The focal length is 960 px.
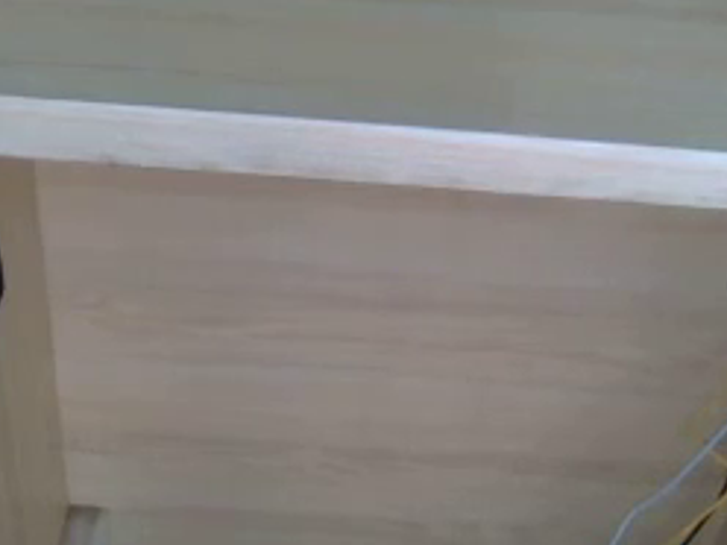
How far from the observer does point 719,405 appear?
93.9cm

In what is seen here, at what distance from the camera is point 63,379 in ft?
2.886

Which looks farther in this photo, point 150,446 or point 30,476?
point 150,446

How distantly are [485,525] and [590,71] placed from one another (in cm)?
81.7

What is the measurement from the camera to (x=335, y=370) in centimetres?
89.1

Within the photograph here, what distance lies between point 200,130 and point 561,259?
0.620 meters

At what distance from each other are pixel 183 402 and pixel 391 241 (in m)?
0.268

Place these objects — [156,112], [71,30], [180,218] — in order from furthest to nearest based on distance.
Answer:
1. [180,218]
2. [71,30]
3. [156,112]

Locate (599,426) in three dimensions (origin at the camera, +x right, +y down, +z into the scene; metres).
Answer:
(0.235, 0.154, 0.951)

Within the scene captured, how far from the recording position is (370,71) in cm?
27.6

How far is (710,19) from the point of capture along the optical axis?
35.6cm

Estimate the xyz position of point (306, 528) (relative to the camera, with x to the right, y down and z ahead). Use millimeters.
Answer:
(-59, 282, 1032)

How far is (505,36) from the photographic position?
0.315 meters

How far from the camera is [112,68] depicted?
10.25 inches

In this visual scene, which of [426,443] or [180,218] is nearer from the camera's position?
[180,218]

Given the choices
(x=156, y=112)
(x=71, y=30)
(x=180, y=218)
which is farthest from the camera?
(x=180, y=218)

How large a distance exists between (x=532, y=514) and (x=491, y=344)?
253 mm

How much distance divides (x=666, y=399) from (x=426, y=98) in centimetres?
74.1

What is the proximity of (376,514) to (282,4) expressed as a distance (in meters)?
0.788

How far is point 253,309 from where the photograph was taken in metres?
0.842

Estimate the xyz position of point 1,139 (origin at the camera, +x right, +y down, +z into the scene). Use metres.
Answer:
(-0.093, -0.034, 0.242)

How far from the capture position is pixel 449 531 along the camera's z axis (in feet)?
3.424

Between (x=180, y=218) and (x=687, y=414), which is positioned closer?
(x=180, y=218)
